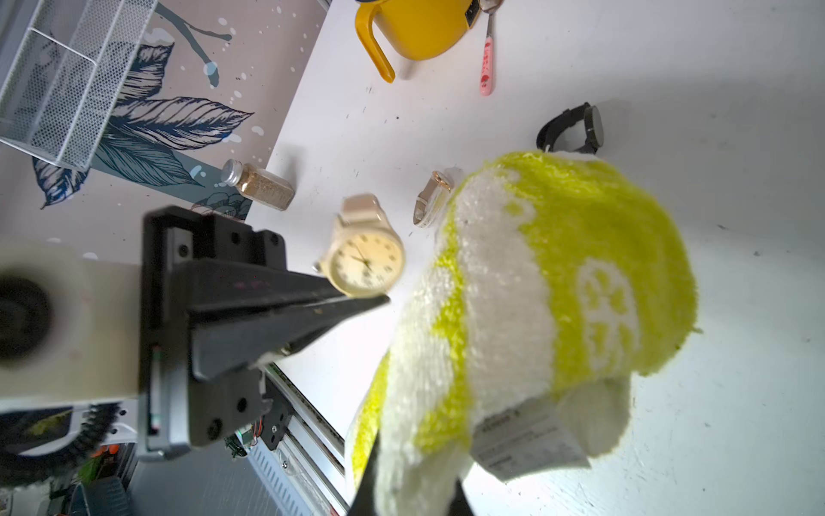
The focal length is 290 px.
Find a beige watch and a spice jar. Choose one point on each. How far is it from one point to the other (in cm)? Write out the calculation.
Beige watch: pixel (362, 262), depth: about 11.6 cm
Spice jar: pixel (262, 187), depth: about 52.8 cm
Offset across the image: about 27.6 cm
Depth offset = 52.8 - 11.6 = 41.2 cm
Distance = sqrt(offset across the image^2 + depth offset^2) = sqrt(27.6^2 + 41.2^2) = 49.6 cm
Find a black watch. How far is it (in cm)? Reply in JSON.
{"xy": [585, 113], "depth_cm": 29.4}
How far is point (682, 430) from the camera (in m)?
0.241
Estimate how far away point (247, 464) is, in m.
0.493
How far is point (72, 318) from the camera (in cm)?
7.5
